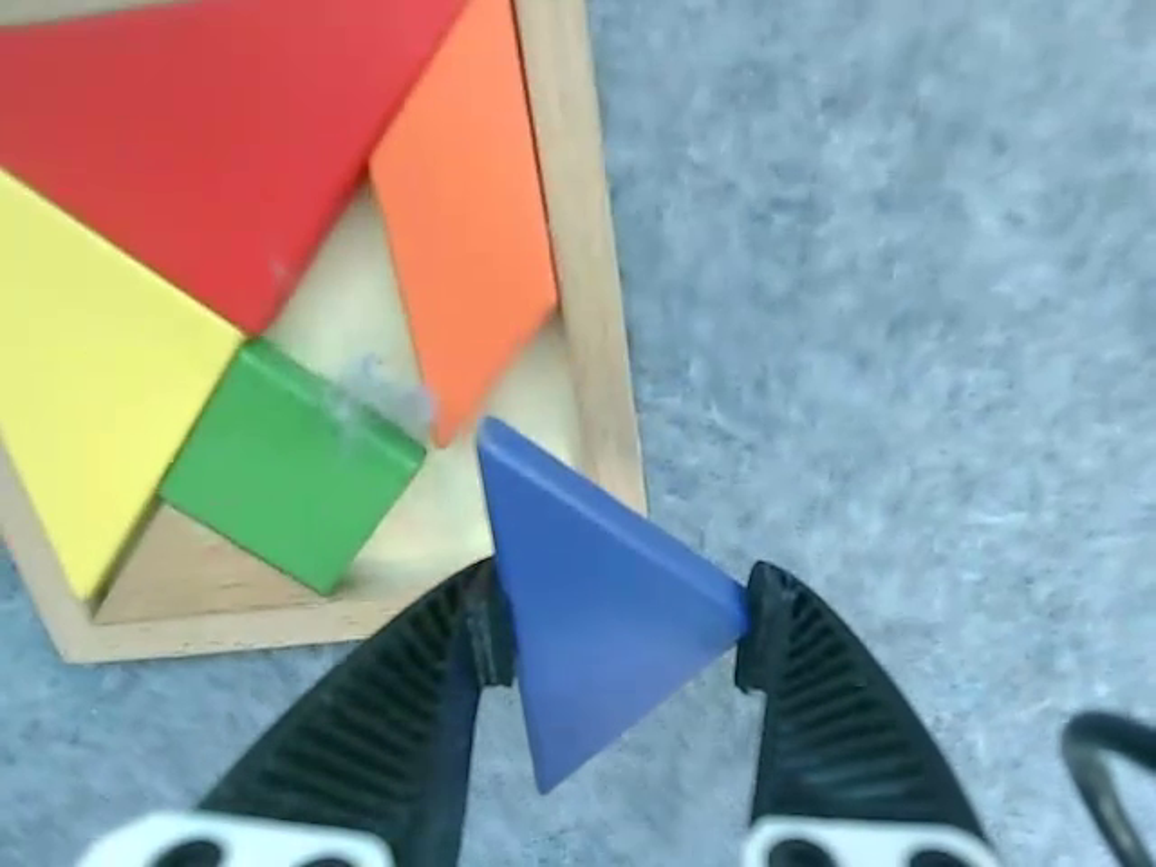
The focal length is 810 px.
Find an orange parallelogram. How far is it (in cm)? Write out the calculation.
Position in the image: (466, 237)
Opposite edges: (388, 233), (543, 209)
Span in the image = √((543 − 388)² + (233 − 209)²) = 157 px
Real span ≈ 2.5 cm
Depth = focal length × real span ÷ span in the image = 810 × 2.5 ÷ 157 = 12.9 cm
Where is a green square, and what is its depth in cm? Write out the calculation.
Position in the image: (291, 470)
Opposite edges: (202, 413), (378, 524)
Span in the image = √((378 − 202)² + (524 − 413)²) = 208 px
Real span ≈ 3.5 cm
Depth = focal length × real span ÷ span in the image = 810 × 3.5 ÷ 208 = 13.6 cm
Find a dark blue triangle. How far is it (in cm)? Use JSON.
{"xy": [596, 605], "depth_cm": 11.3}
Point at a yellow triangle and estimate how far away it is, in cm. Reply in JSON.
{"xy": [91, 400], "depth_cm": 14.1}
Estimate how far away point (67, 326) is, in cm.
13.6
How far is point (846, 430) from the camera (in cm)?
14.9
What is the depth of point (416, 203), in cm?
12.6
